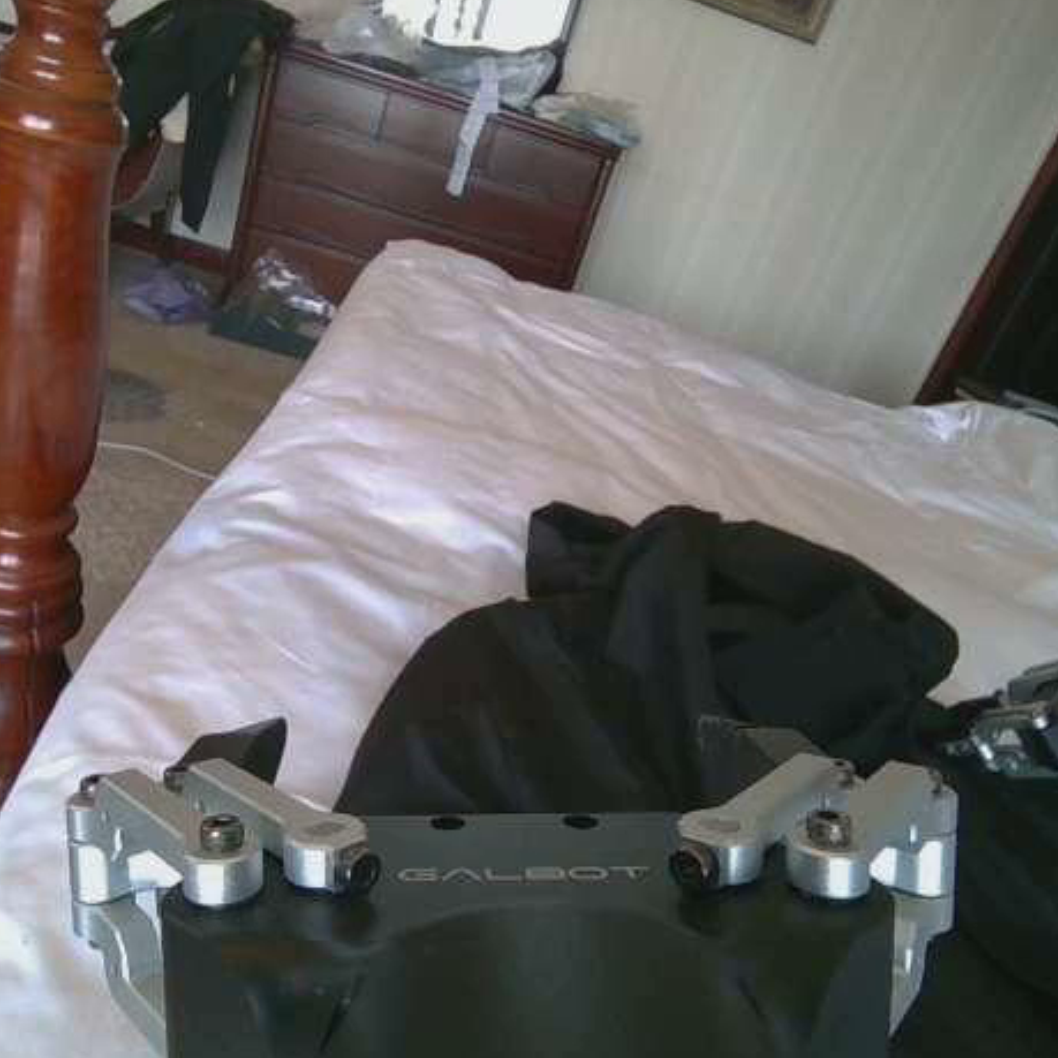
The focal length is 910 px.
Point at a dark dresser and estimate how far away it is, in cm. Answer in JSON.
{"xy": [353, 141], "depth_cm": 291.6}
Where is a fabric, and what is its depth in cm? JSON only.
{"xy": [466, 395], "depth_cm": 96.5}
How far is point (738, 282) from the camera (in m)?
3.535
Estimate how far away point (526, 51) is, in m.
2.855
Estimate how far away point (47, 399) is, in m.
0.636
